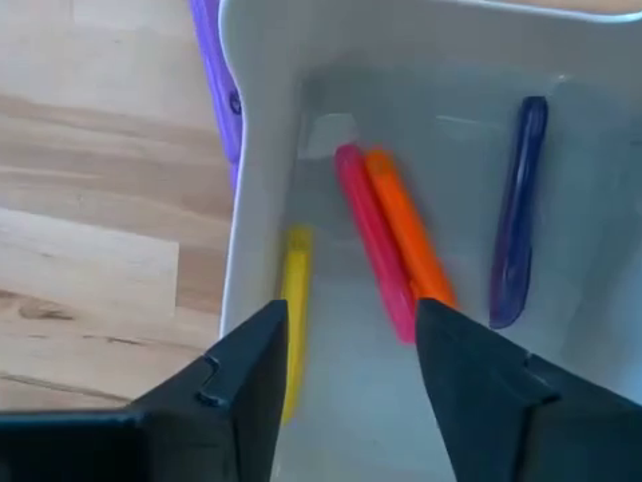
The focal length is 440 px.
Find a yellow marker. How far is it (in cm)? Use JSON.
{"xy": [300, 236], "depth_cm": 19.2}
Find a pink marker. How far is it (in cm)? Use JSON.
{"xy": [380, 247], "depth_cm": 18.3}
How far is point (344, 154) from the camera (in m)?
0.181
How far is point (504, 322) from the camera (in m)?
0.184
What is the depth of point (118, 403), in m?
0.230
